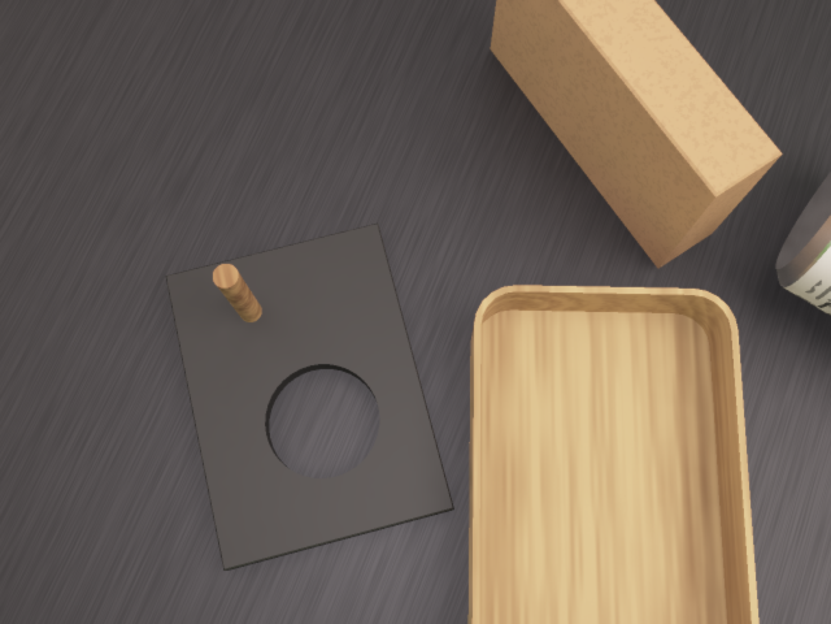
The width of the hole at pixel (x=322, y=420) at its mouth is 1.5 inches.
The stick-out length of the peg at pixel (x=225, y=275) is 1.6 inches.
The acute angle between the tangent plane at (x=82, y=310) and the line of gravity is 90°.
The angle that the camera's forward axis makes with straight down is 15°.
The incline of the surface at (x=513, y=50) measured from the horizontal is 90°.
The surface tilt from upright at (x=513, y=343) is 90°.
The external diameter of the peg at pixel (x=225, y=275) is 0.3 inches.
